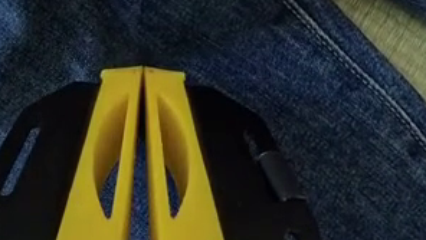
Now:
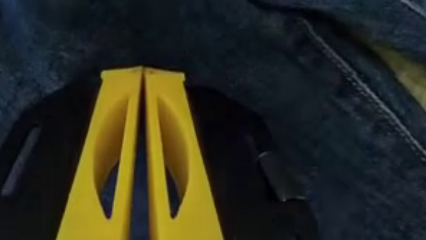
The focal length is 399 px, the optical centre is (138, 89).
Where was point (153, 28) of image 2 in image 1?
out of view
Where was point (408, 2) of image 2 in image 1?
out of view
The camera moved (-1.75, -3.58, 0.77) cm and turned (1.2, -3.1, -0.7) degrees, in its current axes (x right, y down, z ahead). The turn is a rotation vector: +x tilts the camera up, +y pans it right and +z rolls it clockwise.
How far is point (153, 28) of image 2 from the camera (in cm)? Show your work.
Same point in image 1: out of view, so can't triangulate
Depth ≈ 19.3 cm
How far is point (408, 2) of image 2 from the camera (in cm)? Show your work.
Same point in image 1: out of view, so can't triangulate
Depth ≈ 16.4 cm
